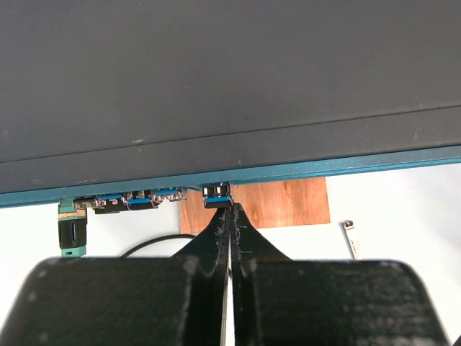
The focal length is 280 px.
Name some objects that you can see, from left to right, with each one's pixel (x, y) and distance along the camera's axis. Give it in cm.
green black connector: [72, 222]; 15.8 cm
black cable: [150, 241]; 43.1 cm
brown wooden board: [297, 202]; 41.5 cm

